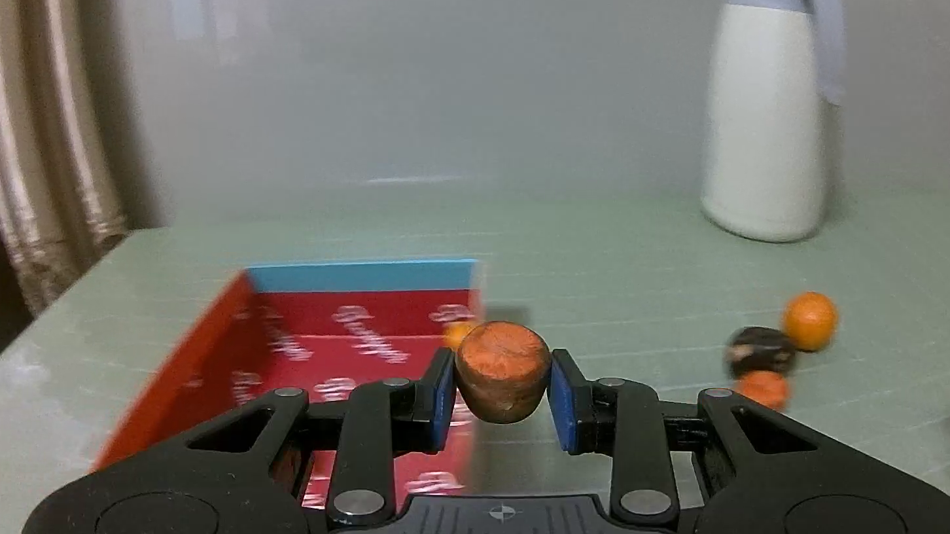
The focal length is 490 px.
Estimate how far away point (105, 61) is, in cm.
47.9
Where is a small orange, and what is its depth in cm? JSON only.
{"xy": [810, 318], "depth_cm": 25.6}
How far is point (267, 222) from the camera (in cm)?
51.7
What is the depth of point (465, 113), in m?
0.49
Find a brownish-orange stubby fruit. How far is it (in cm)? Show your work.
Pixel: (501, 362)
Edges: (502, 321), (502, 423)
Apparent size = 423 - 321 = 102 px
Physical size ≈ 2.8 cm
Depth = focal length · physical size / apparent size = 490 · 2.8 / 102 = 13.5 cm
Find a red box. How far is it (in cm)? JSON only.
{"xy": [334, 327], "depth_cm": 31.6}
